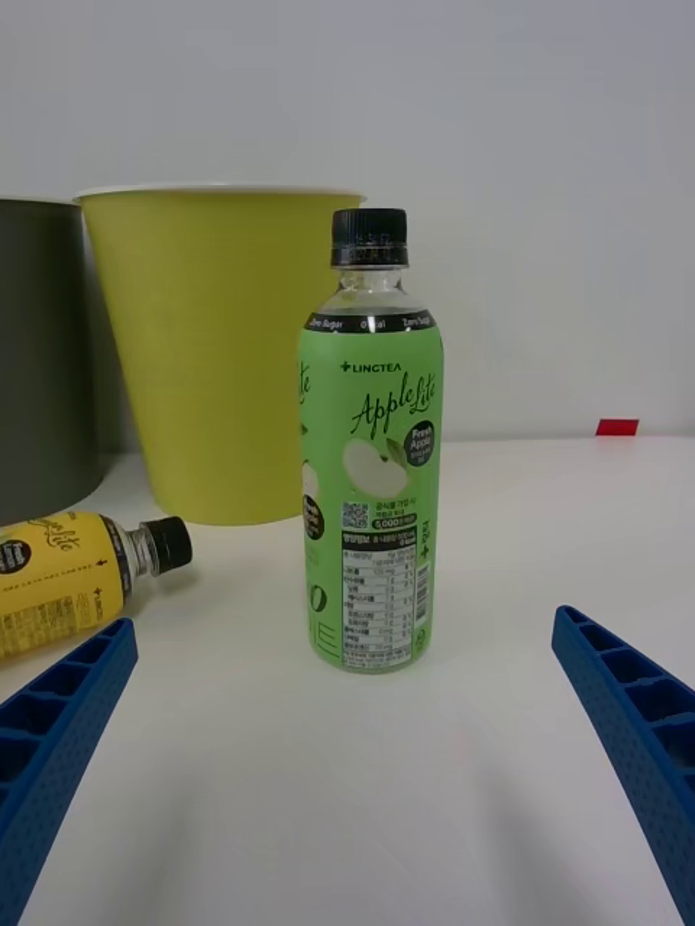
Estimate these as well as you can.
need width of the green bottle near (369, 378)
(Unit: inches)
2.3

Judging from the image, how far is the yellow bottle near (47, 580) from the green bottle near (369, 378), in inches?
7.3

The yellow bottle near (47, 580) and the green bottle near (369, 378): which one is nearer to the camera?
green bottle

